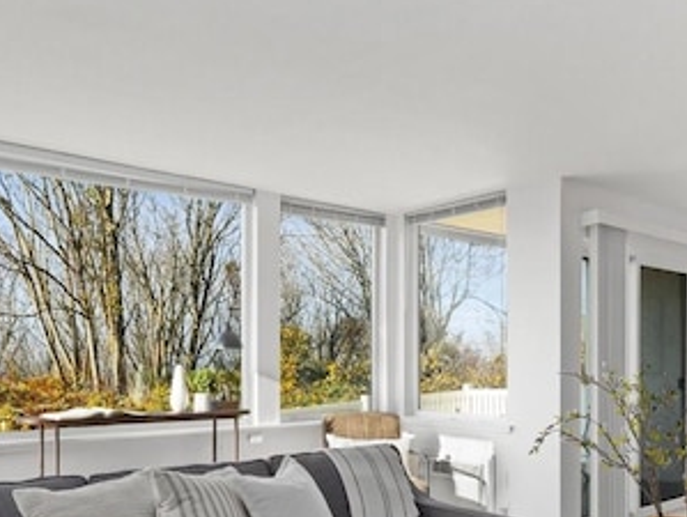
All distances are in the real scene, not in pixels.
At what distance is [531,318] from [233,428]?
2.11 meters

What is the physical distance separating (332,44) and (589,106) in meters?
1.34

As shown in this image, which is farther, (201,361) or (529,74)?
(201,361)

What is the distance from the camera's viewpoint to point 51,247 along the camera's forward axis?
442cm

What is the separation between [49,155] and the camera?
4.32 m

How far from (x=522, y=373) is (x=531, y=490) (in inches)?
30.2

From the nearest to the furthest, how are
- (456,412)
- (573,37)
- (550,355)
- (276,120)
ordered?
1. (573,37)
2. (276,120)
3. (550,355)
4. (456,412)

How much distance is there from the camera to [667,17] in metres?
2.64

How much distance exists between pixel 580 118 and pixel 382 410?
3.00 m

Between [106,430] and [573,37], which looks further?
[106,430]

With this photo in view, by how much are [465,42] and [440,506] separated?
1853mm

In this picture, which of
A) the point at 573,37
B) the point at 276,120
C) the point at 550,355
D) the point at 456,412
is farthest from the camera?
the point at 456,412

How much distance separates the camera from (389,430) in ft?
17.0

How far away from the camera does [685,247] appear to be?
5774 millimetres

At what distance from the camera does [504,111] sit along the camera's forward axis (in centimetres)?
356

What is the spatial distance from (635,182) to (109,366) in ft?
11.7

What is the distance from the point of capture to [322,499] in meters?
2.64

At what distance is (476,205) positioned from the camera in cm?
532

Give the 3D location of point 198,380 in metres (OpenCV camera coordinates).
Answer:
(-0.92, 0.80, 4.63)

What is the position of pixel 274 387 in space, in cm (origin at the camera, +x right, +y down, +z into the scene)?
(-49, 93, 511)

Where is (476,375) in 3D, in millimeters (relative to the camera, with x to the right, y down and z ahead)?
(1012, 901, 5410)

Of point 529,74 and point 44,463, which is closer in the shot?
point 529,74

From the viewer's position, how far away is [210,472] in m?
2.59
